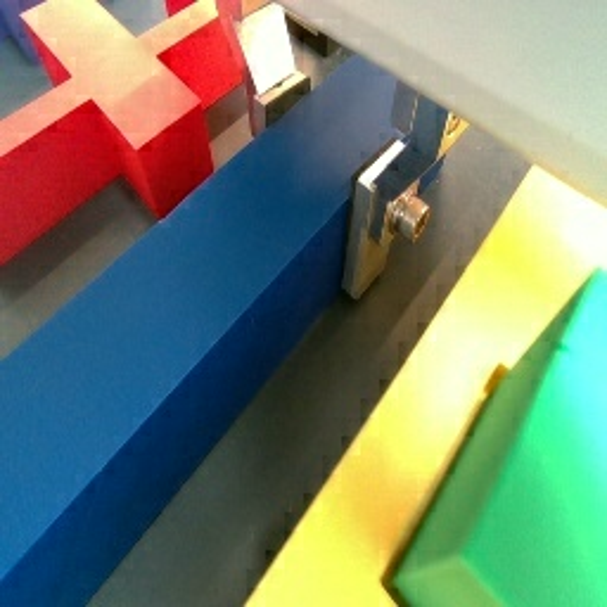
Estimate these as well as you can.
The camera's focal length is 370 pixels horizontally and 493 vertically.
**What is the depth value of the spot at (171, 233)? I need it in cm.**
11.6 centimeters

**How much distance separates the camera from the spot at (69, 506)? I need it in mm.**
83 millimeters

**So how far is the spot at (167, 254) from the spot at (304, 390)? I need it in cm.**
5.6 centimeters

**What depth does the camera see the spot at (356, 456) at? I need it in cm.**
6.6 centimeters

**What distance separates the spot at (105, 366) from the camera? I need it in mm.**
97 millimeters

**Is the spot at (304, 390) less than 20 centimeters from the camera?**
Yes

